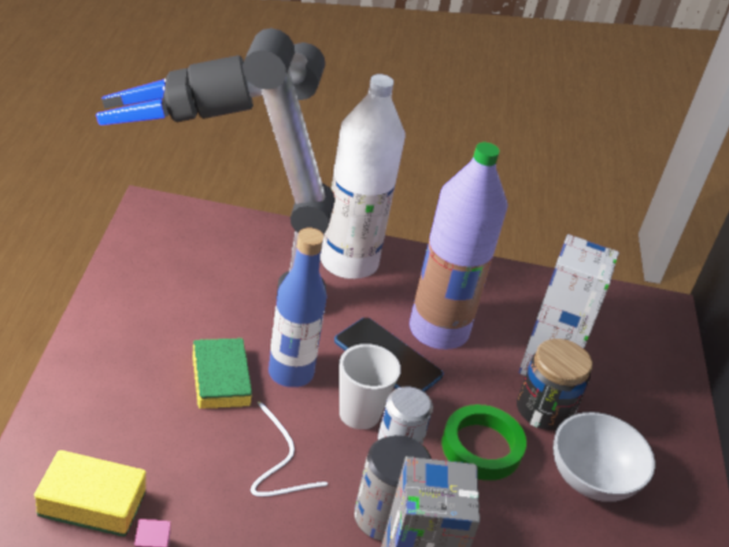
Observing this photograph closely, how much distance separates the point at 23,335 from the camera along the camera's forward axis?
245.6cm

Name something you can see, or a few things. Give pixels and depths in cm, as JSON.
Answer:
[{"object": "bottle", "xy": [363, 183], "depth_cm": 143.1}, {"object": "sponge", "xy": [221, 373], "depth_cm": 133.1}, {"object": "box", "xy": [425, 542], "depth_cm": 102.3}]

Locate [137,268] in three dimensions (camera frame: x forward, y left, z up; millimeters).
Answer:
(1494, 320, 8)

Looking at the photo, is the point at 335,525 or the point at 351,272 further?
the point at 351,272

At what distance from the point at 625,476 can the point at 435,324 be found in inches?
12.82

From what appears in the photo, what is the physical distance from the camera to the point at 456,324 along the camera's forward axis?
1429 mm

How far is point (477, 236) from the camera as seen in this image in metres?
1.326

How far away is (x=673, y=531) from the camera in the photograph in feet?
4.175

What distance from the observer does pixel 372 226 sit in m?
1.485

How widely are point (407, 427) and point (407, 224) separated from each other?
1.839m

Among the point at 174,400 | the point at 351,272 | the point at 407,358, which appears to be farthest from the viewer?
the point at 351,272

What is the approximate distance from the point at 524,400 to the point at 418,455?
25.2 centimetres

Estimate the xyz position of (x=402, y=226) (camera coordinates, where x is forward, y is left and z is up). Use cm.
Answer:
(297.6, -10.8, 13.3)

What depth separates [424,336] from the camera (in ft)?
4.774

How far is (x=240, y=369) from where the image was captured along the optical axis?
1.341 metres

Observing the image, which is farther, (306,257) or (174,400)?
(174,400)

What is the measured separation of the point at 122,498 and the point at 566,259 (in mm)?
609

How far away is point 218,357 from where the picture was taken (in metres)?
1.352
